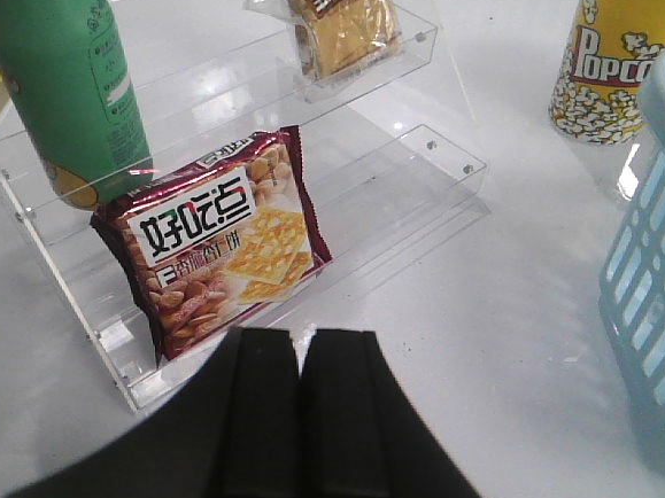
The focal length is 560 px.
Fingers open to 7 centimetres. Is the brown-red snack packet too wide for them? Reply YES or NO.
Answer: YES
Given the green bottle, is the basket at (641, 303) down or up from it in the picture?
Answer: down
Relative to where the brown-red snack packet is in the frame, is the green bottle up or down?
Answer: up
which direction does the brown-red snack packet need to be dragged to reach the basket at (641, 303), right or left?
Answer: right
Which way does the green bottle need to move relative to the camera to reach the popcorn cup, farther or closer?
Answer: farther
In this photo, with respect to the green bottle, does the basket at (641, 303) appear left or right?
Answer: right
